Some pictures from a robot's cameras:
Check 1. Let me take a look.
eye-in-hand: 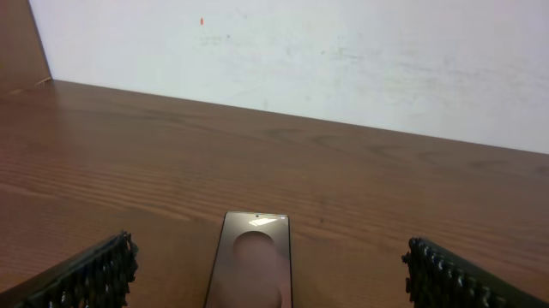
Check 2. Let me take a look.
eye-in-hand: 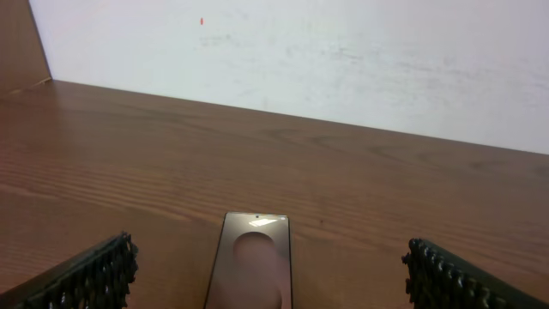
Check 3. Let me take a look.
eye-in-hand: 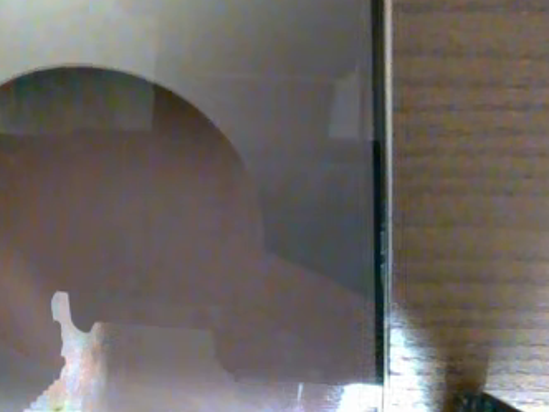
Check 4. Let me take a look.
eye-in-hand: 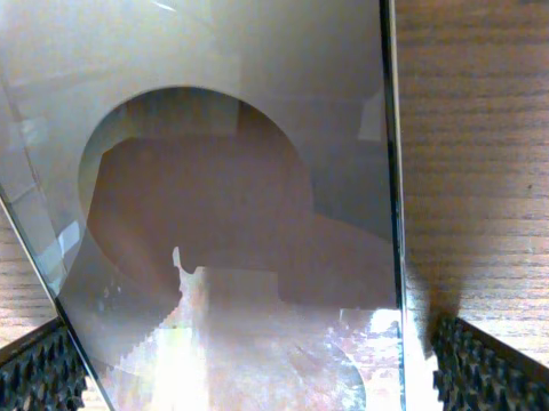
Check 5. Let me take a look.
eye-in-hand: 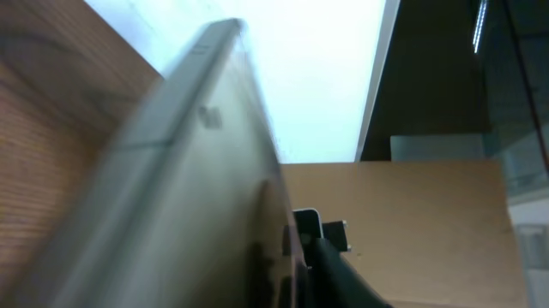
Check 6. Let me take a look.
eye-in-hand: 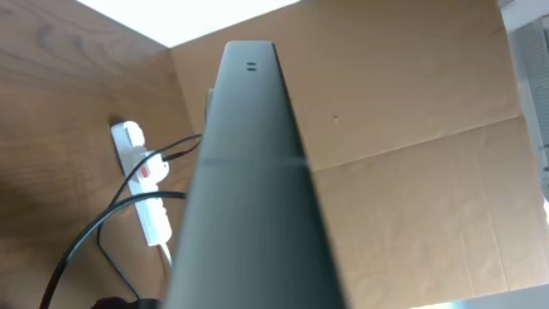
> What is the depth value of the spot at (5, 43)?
About 0.469 meters.
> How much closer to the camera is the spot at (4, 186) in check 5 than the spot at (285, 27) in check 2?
0.280 meters.
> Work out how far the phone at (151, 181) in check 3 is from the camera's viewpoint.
About 0.069 meters.
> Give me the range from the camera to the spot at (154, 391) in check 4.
About 0.100 meters.
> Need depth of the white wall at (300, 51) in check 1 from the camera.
About 0.552 meters.
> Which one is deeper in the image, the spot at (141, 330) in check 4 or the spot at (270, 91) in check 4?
The spot at (141, 330) in check 4.
